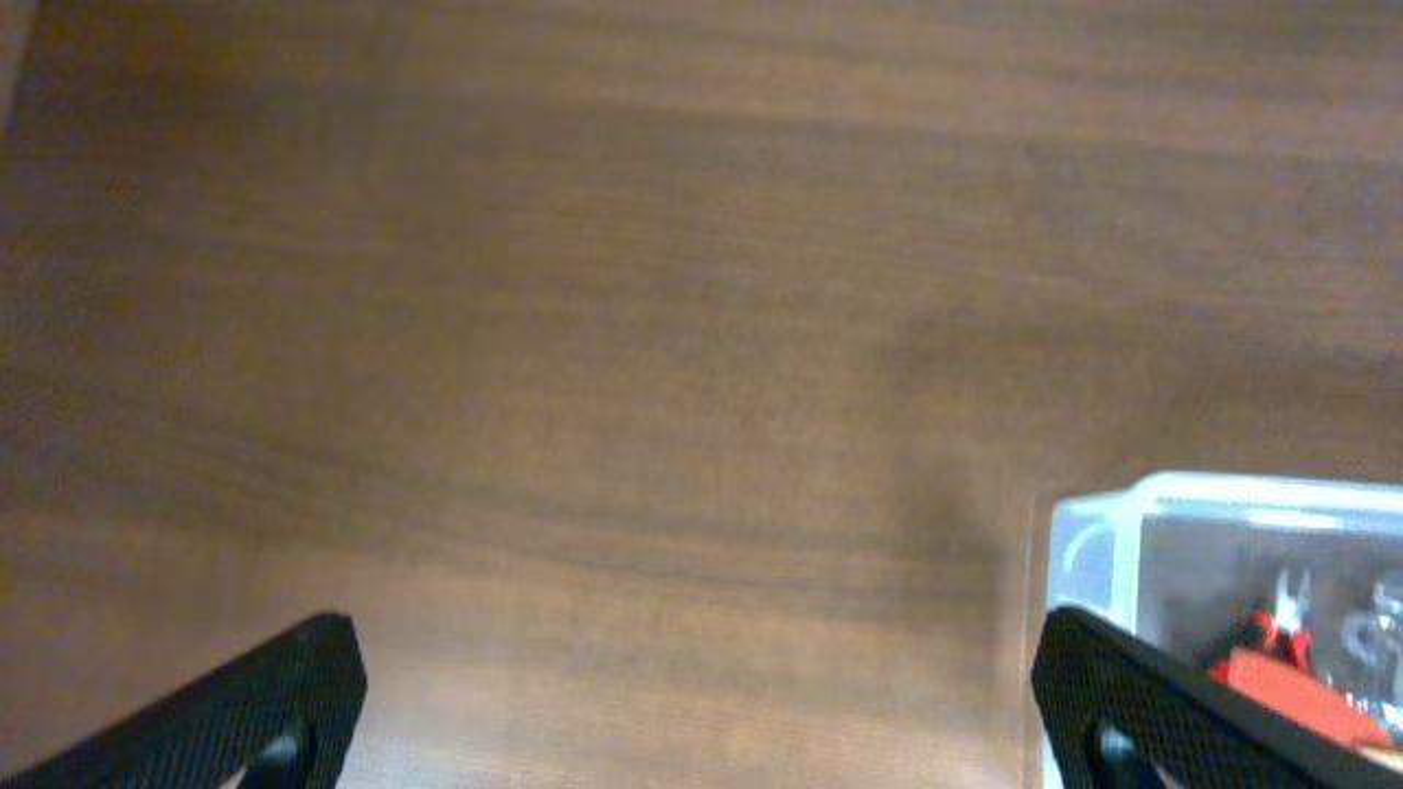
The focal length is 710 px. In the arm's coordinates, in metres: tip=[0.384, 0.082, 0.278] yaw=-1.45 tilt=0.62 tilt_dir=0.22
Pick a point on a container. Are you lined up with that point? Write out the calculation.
Container: at (1171, 551)
Where the gripper would land if it went straight down: (738, 548)
Error right in the picture ~ 0.225 m
Error up in the picture ~ 0.000 m
Picture right, in the arm's axes = (cos(yaw), sin(yaw)) = (cos(-1.45), sin(-1.45)) = (0.121, -0.993)
Picture up, in the arm's axes = (-sin(yaw), cos(yaw)) = (0.993, 0.121)
Move = error right * picture right + error up * picture up = 0.225 * (0.121, -0.993) + 0.000 * (0.993, 0.121) = (0.027, -0.223) m
Target = tip + move = (0.384, 0.082) + (0.027, -0.223) = (0.411, -0.141) m
Distance to move = sqrt(0.027**2 + (-0.223)**2) = 0.225 m
Lined up (within 0.02 m)? 0.225 >= 0.02, so no
